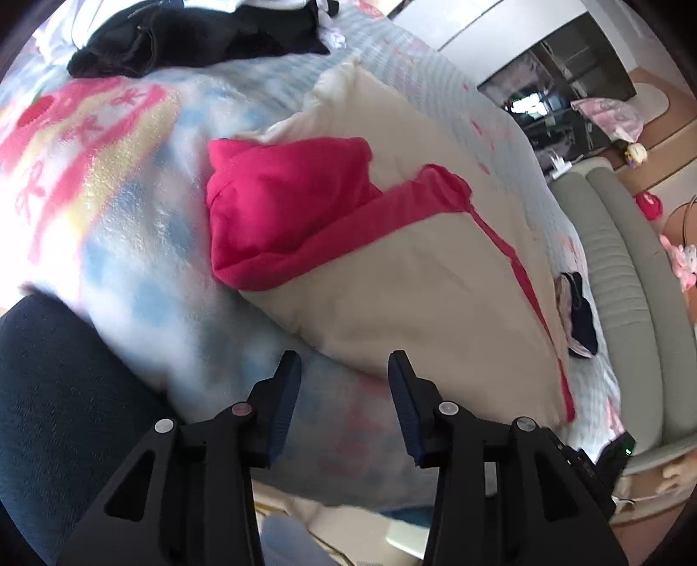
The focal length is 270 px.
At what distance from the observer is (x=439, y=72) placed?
2.237 feet

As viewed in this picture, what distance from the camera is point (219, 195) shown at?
0.390ft

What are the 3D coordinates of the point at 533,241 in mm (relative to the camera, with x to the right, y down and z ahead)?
(464, -119, 535)

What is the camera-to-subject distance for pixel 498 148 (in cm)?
71.6

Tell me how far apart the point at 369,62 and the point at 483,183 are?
13.58 inches

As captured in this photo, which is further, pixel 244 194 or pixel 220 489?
pixel 244 194

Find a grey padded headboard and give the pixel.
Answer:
(627, 304)

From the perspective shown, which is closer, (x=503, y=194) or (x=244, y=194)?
(x=244, y=194)

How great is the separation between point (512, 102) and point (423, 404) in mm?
2534

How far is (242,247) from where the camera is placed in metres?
0.118

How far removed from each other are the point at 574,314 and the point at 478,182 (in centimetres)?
32.8

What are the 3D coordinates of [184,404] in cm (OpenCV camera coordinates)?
(-6.5, 4.7, 9.0)

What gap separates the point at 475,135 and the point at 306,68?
570 mm

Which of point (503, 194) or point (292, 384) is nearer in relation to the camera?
point (292, 384)

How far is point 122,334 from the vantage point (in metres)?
0.089

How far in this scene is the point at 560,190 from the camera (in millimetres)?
1117

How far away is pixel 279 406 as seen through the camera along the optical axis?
0.073 metres

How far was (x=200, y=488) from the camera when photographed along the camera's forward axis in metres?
0.048
